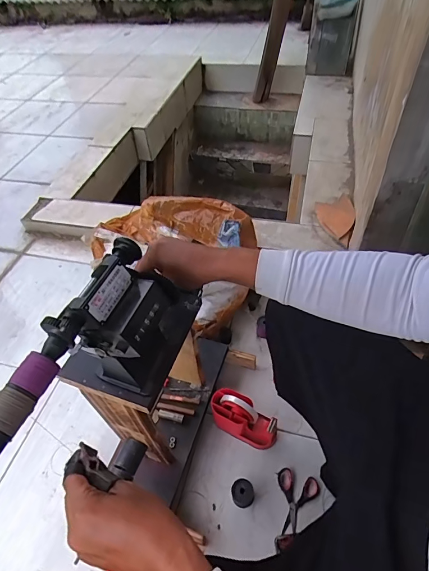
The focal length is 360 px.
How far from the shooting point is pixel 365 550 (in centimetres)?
42.4

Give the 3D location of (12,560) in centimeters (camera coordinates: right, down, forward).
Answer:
(-39.4, 53.6, 70.1)

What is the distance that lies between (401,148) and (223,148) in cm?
197.7

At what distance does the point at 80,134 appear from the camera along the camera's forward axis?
184.1 cm

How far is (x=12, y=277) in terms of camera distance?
1225mm

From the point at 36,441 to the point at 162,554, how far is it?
2.163 feet

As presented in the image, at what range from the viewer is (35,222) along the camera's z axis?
132.2cm

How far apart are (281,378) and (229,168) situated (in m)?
2.09

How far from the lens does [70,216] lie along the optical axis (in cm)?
131.2

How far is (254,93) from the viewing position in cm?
235.5

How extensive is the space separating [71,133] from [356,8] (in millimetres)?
1571

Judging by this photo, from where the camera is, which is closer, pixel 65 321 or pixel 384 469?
pixel 65 321

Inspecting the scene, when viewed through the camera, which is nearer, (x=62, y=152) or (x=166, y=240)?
(x=166, y=240)

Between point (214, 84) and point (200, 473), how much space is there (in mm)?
2559

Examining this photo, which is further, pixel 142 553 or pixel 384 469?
pixel 384 469

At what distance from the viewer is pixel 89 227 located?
4.238 feet

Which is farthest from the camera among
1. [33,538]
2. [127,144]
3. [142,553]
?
[127,144]

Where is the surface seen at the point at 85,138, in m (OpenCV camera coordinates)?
(-0.644, -0.733, 1.792)

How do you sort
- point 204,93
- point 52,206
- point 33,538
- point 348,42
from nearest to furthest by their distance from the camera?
point 33,538 → point 52,206 → point 348,42 → point 204,93

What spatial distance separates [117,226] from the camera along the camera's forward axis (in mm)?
1170

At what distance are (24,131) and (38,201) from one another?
0.82 meters

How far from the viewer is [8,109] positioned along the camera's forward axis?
2.22 metres

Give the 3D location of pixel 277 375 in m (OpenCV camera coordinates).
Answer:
(0.119, 0.171, 0.682)
